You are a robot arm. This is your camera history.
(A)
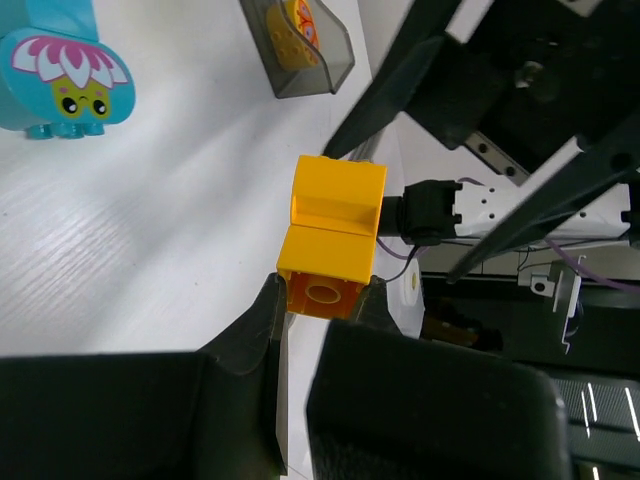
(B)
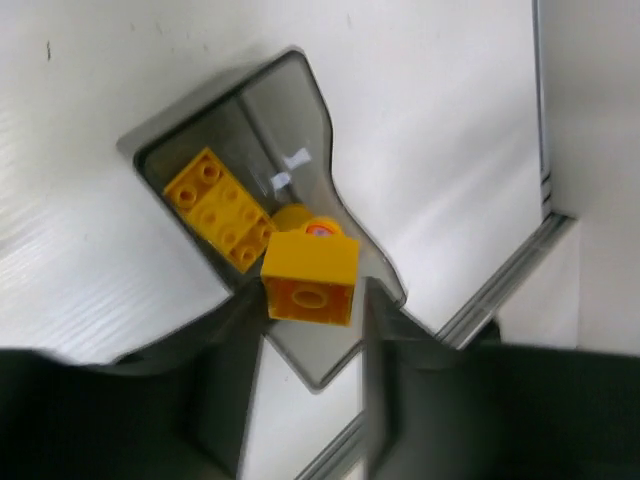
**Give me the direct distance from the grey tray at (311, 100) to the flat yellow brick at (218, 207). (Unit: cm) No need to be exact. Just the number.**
9

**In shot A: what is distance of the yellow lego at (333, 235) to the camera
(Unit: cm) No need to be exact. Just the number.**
14

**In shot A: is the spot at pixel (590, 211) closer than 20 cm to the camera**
No

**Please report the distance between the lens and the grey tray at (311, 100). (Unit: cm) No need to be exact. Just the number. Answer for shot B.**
24

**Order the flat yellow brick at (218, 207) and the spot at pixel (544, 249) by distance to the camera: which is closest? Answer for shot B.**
flat yellow brick at (218, 207)

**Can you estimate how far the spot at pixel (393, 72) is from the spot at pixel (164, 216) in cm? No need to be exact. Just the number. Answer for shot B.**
18

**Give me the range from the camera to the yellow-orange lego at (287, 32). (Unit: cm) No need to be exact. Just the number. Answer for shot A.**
37

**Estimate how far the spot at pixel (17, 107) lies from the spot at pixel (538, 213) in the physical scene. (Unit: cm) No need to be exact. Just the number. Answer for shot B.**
48

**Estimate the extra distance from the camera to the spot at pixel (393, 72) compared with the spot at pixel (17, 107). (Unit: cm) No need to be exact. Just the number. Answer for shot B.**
11

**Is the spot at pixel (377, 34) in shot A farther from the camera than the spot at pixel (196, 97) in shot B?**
Yes

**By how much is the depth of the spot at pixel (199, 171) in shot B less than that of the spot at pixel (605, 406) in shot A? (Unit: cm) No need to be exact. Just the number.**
330

